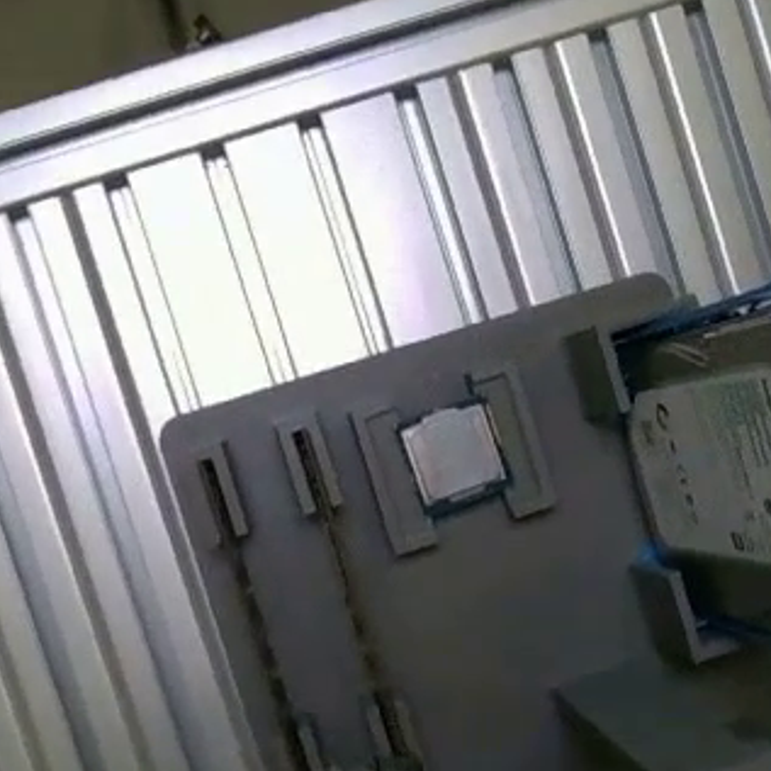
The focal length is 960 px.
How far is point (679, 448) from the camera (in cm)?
32.4
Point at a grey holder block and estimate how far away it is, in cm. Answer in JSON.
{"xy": [682, 638], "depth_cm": 34.5}
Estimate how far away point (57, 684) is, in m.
0.374
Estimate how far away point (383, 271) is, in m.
0.373
